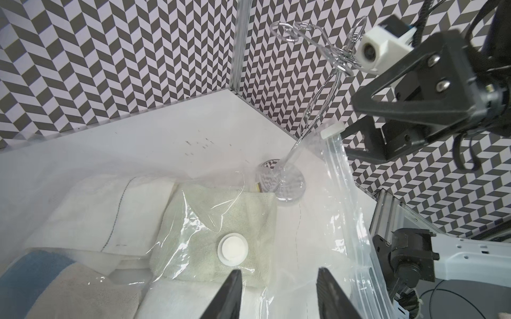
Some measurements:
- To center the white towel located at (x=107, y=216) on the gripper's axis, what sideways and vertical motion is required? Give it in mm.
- Left: 285 millimeters and down: 129 millimeters.
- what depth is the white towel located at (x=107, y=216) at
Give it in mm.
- Approx. 318 millimeters.
